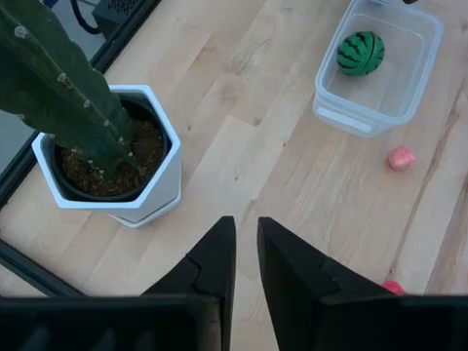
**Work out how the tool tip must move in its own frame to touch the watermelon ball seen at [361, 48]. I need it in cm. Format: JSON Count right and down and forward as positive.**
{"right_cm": 18.5, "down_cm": -7.7, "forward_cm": 37.7}

